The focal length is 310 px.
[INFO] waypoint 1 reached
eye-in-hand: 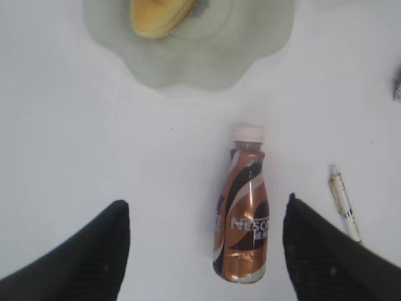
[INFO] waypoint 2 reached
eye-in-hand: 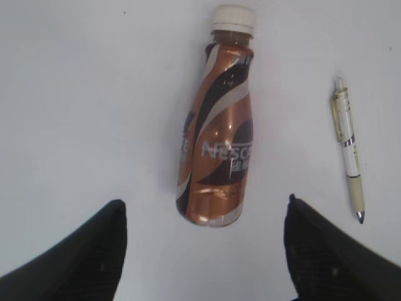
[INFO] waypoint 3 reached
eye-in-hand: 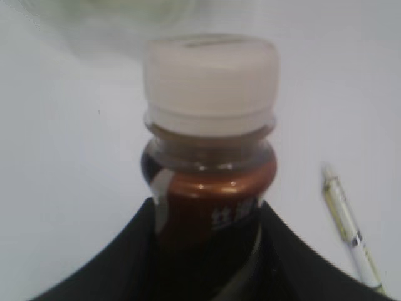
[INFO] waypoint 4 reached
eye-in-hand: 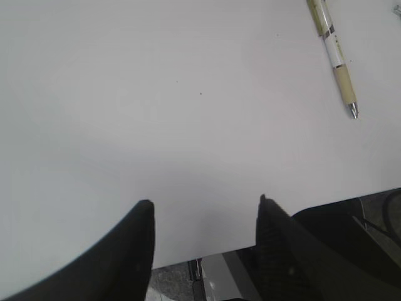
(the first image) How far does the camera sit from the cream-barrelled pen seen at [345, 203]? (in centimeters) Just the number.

35.9

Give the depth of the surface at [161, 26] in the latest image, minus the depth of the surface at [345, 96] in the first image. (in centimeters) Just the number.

-6.1

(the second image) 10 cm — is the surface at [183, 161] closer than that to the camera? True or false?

False

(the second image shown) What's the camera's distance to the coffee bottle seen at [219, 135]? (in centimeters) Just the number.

22.4

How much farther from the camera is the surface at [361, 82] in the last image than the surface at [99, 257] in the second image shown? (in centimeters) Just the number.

22.6

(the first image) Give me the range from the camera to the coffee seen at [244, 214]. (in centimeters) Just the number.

31.0

